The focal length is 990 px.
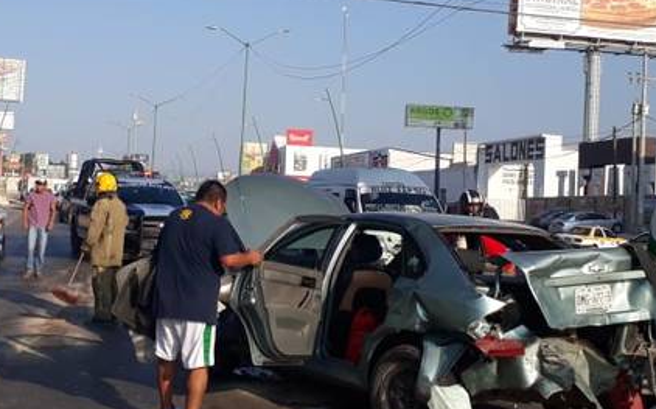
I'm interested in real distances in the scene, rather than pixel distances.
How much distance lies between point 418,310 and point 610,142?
50902mm

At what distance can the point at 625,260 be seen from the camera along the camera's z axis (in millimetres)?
7163

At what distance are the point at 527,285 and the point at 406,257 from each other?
3.45 feet

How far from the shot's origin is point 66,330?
39.6ft

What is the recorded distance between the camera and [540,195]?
68.4m

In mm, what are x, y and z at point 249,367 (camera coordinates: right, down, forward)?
(-774, 1601, 9766)

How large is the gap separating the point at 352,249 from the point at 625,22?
51671 millimetres

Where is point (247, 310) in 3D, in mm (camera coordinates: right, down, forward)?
(-663, 872, 8200)

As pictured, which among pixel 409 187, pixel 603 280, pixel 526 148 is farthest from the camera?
pixel 526 148

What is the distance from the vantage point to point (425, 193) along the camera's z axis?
2245cm

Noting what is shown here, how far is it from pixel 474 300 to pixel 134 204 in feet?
50.1

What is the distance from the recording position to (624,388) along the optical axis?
7.23 metres

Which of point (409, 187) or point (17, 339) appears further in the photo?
point (409, 187)

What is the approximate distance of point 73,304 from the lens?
1467 centimetres

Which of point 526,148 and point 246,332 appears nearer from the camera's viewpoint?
point 246,332

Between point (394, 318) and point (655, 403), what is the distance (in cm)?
196

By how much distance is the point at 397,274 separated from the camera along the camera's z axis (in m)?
7.77

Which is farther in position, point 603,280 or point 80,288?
point 80,288

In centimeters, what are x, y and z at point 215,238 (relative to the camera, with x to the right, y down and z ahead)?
(-80, 24, 698)

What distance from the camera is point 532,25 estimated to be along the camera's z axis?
2146 inches

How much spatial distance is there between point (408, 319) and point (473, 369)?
0.59 meters

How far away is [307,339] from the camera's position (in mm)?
7993

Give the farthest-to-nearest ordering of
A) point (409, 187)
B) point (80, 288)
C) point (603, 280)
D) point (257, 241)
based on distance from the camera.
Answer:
point (409, 187), point (80, 288), point (257, 241), point (603, 280)
